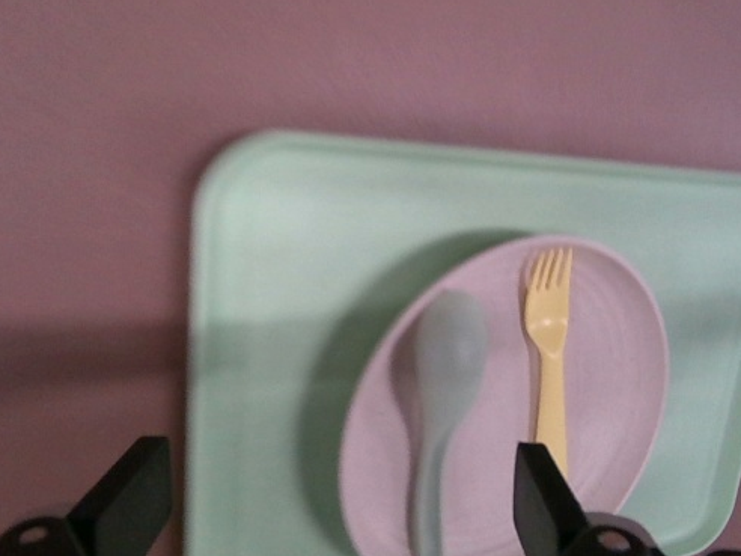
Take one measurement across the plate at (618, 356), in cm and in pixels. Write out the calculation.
True size: about 20.5 cm
Edge pixels: (347, 529), (654, 300)
Size in the image = sqrt((654 - 347)^2 + (529 - 300)^2) = 383 px
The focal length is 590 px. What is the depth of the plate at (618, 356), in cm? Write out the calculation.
Distance = focal length * true size / size in the image = 590 * 20.5 / 383 = 31.6 cm
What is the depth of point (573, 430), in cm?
33.0
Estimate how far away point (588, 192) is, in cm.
31.5
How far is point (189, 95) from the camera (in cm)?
22.2
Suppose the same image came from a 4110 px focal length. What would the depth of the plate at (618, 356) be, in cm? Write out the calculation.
Distance = focal length * true size / size in the image = 4110 * 20.5 / 383 = 220.0 cm
